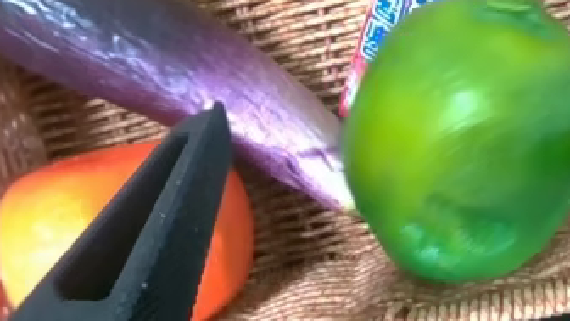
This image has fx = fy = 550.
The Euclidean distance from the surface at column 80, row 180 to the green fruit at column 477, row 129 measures 11 centimeters.
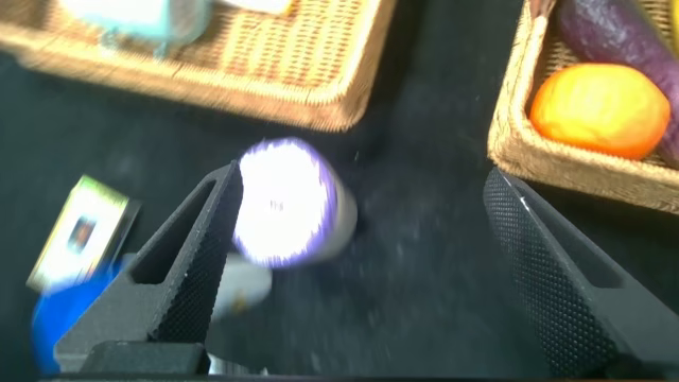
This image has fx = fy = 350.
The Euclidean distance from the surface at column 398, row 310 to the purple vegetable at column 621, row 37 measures 24 centimeters.
